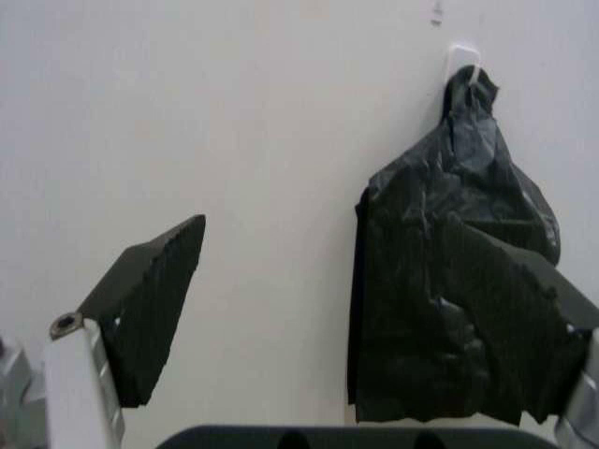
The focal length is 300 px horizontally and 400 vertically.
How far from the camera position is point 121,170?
43.0 cm

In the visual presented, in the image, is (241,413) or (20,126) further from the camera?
(241,413)

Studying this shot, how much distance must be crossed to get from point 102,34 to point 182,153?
0.153 meters

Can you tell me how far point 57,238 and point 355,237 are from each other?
440 millimetres

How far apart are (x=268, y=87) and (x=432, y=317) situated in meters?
0.345

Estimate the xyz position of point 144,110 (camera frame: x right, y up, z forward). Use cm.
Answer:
(-21.5, 12.1, 42.4)

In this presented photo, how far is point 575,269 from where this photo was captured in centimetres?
54.6

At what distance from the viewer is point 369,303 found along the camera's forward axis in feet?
1.432

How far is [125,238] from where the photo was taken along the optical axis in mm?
443

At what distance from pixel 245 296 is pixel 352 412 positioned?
0.805 feet

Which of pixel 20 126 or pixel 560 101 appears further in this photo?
pixel 560 101

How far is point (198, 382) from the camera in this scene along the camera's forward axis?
487mm

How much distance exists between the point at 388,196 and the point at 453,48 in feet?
0.703

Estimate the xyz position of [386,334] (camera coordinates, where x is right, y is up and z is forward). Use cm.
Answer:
(12.9, -11.8, 44.2)

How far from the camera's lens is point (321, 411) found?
0.522 metres

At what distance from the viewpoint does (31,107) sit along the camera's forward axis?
40.4 centimetres

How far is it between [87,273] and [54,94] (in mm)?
191

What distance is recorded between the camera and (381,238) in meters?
0.428

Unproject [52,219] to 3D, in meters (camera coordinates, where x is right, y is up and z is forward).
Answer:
(-0.348, 0.007, 0.427)

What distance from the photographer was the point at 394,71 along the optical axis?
46.2cm
